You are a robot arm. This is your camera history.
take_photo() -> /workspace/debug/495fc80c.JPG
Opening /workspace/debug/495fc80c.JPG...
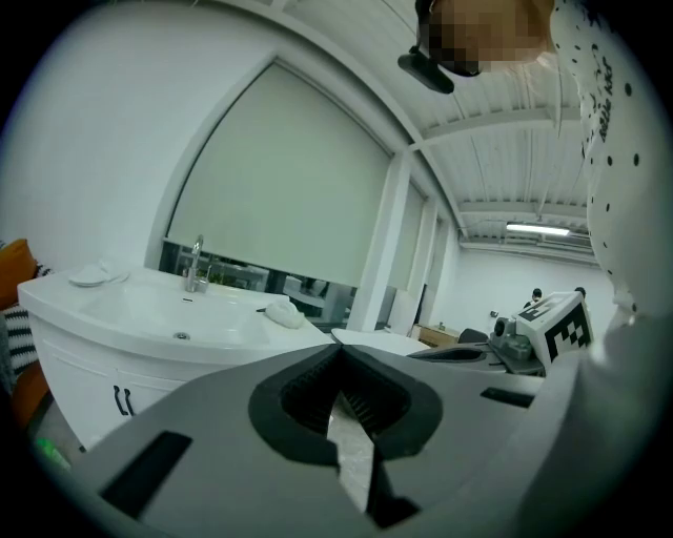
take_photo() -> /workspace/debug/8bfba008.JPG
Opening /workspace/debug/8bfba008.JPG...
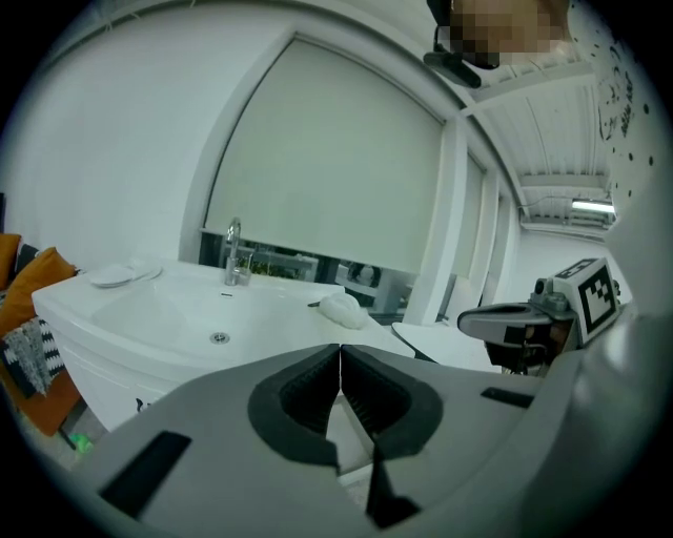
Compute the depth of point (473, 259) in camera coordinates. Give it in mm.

1708

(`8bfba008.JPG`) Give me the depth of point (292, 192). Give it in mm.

807

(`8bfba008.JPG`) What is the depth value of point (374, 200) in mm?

1004

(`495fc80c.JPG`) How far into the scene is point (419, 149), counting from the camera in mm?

1673

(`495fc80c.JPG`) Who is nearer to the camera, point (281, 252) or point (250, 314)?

point (250, 314)

